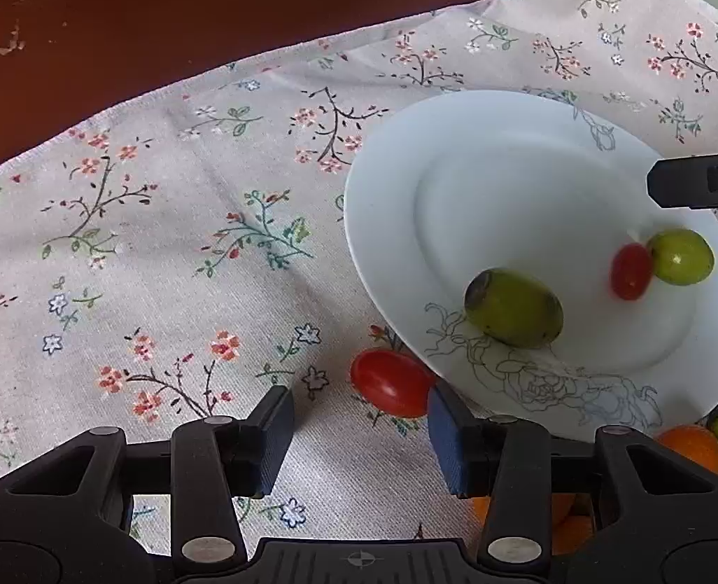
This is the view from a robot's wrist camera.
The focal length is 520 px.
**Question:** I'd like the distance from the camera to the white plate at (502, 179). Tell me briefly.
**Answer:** Close to 9.9in.

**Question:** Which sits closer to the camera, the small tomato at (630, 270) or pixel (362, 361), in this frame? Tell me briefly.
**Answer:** Pretty sure it's pixel (362, 361).

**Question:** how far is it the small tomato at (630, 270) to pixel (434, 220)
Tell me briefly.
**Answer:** I'd say 3.6in.

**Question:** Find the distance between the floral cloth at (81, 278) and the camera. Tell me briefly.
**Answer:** Somewhere near 7.7in.

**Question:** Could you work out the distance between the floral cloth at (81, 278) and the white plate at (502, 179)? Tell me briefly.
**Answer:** It comes to 7.9in.

